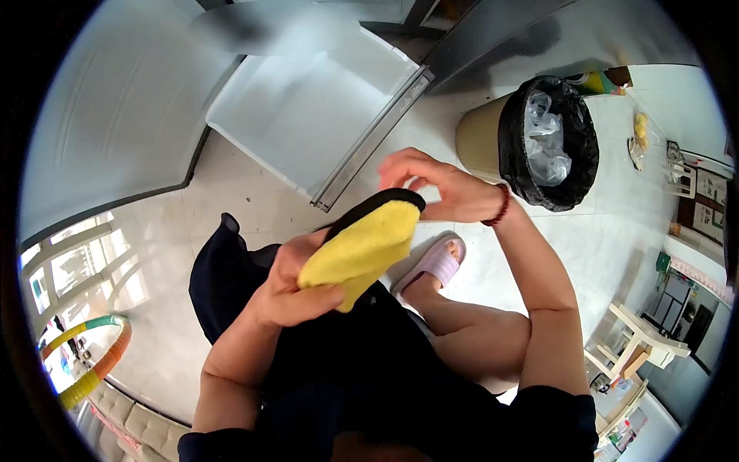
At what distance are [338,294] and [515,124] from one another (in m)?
0.372

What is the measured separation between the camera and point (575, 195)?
36.9 centimetres

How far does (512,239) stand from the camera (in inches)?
10.25

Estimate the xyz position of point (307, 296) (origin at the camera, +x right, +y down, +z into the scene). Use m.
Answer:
(-0.052, 0.047, 0.163)

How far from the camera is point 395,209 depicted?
17.1 centimetres

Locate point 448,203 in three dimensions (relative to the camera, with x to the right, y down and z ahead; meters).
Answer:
(0.074, -0.031, 0.248)

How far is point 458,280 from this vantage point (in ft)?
2.341

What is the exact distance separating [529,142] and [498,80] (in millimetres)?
302

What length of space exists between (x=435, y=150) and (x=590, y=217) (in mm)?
853

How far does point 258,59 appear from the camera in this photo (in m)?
0.305

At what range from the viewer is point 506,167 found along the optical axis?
38.6cm

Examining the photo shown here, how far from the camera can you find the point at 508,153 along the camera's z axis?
0.364m

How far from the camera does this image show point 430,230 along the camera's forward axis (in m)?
0.652

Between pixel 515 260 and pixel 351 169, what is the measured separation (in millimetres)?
288

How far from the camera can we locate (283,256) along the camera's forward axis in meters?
0.177

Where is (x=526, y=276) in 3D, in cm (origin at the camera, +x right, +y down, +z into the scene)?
(19.9, 6.1, 27.5)

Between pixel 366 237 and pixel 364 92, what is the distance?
1.740 ft
